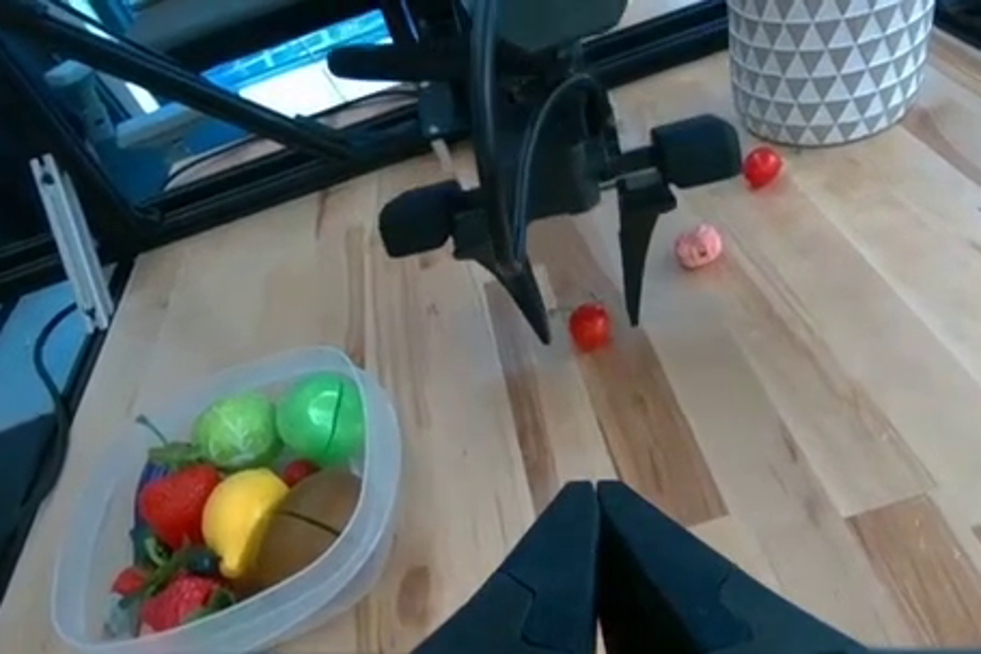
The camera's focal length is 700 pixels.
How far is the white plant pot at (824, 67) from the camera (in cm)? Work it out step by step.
Actual span ≈ 12.8 cm
Edges: (731, 73), (923, 73)
Apparent span = 923 - 731 = 192 px
Distance = focal length · actual span / apparent span = 700 · 12.8 / 192 = 46.7 cm
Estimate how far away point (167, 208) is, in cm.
68.4
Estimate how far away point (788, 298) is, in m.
0.409
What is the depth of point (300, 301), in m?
0.538
